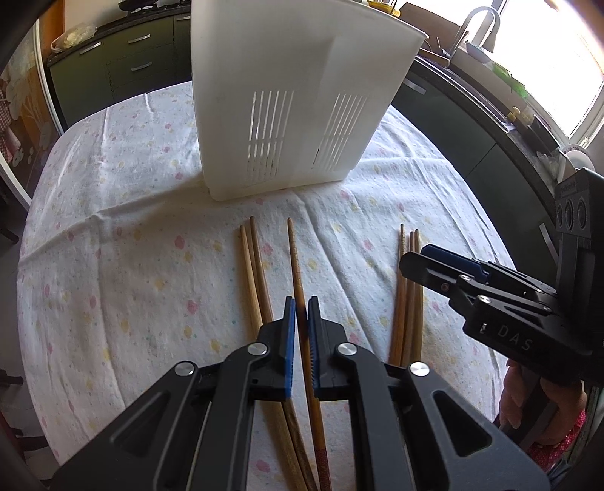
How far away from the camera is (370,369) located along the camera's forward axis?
0.07m

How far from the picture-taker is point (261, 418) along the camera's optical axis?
11.4cm

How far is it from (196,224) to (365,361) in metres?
0.15

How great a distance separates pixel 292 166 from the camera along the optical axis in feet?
0.56

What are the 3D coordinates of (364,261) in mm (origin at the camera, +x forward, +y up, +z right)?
(182, -11, 52)

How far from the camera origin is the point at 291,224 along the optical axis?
0.18m

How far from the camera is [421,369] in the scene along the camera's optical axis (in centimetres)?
6.3

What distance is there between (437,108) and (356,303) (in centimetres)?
61.9

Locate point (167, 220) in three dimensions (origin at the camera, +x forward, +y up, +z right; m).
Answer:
(0.161, 0.022, -0.105)

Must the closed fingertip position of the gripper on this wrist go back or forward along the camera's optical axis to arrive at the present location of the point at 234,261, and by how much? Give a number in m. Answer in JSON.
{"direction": "forward", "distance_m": 0.029}

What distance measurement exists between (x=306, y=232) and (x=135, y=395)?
176mm

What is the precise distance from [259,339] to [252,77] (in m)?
0.12

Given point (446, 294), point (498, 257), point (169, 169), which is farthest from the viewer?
point (498, 257)

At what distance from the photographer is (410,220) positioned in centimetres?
21.7

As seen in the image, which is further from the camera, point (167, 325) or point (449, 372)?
point (449, 372)

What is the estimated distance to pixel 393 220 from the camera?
212 mm

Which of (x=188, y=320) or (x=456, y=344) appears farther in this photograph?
(x=456, y=344)

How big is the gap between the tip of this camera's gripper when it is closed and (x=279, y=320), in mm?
30

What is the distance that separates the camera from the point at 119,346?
0.11 meters

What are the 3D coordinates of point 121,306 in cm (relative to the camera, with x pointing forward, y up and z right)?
(12.4, -4.2, -12.5)

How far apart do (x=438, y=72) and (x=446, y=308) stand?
2.114 feet

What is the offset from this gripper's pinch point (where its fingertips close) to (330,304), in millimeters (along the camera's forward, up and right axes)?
(29, -5, 22)

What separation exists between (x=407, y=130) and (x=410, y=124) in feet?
0.10

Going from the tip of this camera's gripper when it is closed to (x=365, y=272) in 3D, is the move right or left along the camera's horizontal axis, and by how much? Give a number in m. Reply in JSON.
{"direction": "right", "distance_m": 0.052}

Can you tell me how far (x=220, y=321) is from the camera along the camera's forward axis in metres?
0.14

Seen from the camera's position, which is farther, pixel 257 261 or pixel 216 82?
pixel 257 261

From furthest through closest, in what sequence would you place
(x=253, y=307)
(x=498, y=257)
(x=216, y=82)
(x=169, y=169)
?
(x=498, y=257) → (x=169, y=169) → (x=253, y=307) → (x=216, y=82)
